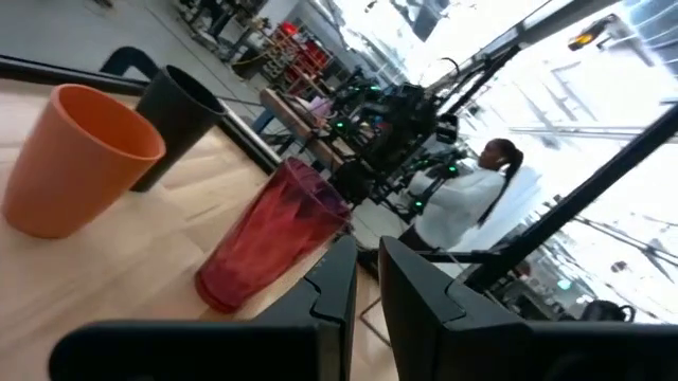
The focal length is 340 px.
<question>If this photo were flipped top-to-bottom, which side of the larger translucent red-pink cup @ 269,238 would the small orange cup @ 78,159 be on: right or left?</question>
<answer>left</answer>
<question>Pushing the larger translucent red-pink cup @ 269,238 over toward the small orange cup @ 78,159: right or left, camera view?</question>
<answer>left</answer>
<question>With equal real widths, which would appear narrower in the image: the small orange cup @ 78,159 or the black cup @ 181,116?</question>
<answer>the black cup</answer>
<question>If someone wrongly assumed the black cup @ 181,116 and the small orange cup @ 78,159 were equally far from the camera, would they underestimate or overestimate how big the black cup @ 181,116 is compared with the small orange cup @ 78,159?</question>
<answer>underestimate</answer>
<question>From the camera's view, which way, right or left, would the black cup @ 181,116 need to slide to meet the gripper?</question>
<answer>right</answer>
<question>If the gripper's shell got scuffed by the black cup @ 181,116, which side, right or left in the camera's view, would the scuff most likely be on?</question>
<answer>left</answer>
